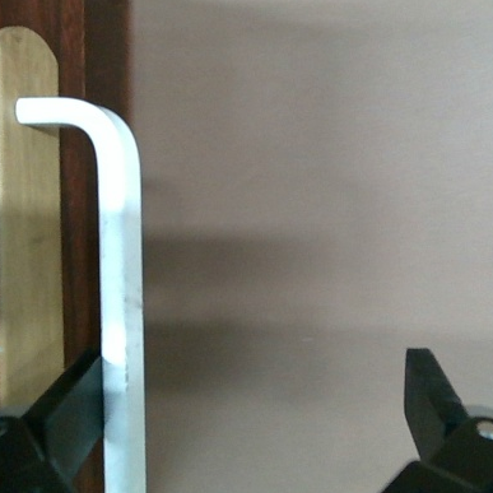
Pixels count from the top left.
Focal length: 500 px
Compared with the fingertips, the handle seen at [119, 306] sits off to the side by 3.7 cm to the left.
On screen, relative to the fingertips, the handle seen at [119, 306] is higher.
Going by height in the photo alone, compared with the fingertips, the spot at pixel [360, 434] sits lower.
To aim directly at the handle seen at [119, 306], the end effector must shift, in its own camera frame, up.
